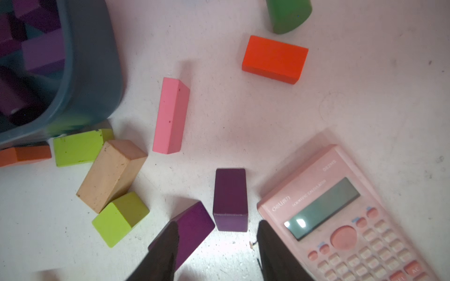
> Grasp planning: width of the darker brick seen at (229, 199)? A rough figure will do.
About 3 cm.
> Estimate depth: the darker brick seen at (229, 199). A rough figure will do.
That's 14 cm.
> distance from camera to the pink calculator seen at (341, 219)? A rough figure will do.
Looks like 13 cm.
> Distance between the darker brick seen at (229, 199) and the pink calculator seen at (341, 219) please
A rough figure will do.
About 9 cm apart.
